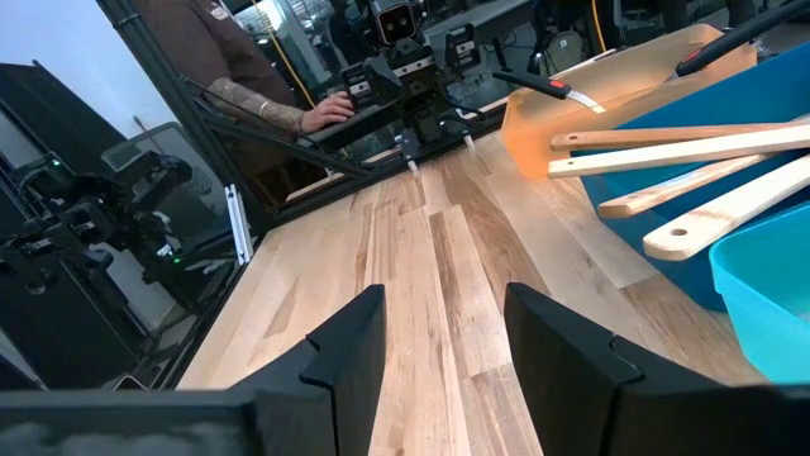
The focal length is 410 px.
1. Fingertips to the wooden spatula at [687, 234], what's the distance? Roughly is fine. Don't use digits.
Sixteen centimetres
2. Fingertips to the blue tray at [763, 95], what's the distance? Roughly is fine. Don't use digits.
Forty-two centimetres
